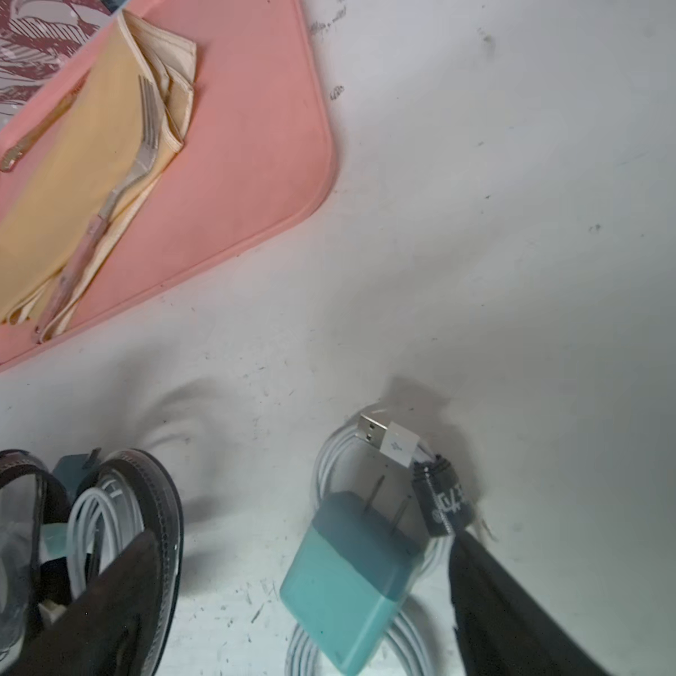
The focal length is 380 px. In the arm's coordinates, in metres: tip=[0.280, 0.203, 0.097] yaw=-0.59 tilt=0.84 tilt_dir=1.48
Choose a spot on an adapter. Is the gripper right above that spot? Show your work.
Adapter: pixel (351, 574)
Where the gripper would land: (397, 501)
Offset right in the picture ~ -0.010 m
Offset up in the picture ~ -0.020 m
Picture right, in the arm's axes = (cos(yaw), sin(yaw)) = (cos(-0.59), sin(-0.59)) = (0.831, -0.556)
Picture up, in the arm's axes = (-sin(yaw), cos(yaw)) = (0.556, 0.831)
Move = offset right * picture right + offset up * picture up = -0.010 * (0.831, -0.556) + (-0.020) * (0.556, 0.831) = (-0.019, -0.011) m
New position = tip + move = (0.280, 0.203) + (-0.019, -0.011) = (0.261, 0.192) m
Length of the move = sqrt((-0.019)**2 + (-0.011)**2) = 0.022 m
Lined up (within 0.02 m)? 0.022 >= 0.02, so no
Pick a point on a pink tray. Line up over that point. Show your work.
Pink tray: pixel (293, 174)
Where the gripper would land: (397, 501)
Offset right in the picture ~ -0.051 m
Offset up in the picture ~ 0.169 m
Picture right, in the arm's axes = (cos(yaw), sin(yaw)) = (cos(-0.59), sin(-0.59)) = (0.831, -0.556)
Picture up, in the arm's axes = (-sin(yaw), cos(yaw)) = (0.556, 0.831)
Move = offset right * picture right + offset up * picture up = -0.051 * (0.831, -0.556) + 0.169 * (0.556, 0.831) = (0.052, 0.169) m
New position = tip + move = (0.280, 0.203) + (0.052, 0.169) = (0.332, 0.372) m
Length of the move = sqrt(0.052**2 + 0.169**2) = 0.177 m
Already lined up (within 0.02 m)? 0.177 >= 0.02, so no
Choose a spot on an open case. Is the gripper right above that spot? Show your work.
Open case: pixel (146, 485)
Where the gripper would land: (397, 501)
Offset right in the picture ~ -0.098 m
Offset up in the picture ~ 0.006 m
Picture right, in the arm's axes = (cos(yaw), sin(yaw)) = (cos(-0.59), sin(-0.59)) = (0.831, -0.556)
Picture up, in the arm's axes = (-sin(yaw), cos(yaw)) = (0.556, 0.831)
Move = offset right * picture right + offset up * picture up = -0.098 * (0.831, -0.556) + 0.006 * (0.556, 0.831) = (-0.078, 0.059) m
New position = tip + move = (0.280, 0.203) + (-0.078, 0.059) = (0.202, 0.262) m
Length of the move = sqrt((-0.078)**2 + 0.059**2) = 0.098 m
Lined up (within 0.02 m)? 0.098 >= 0.02, so no
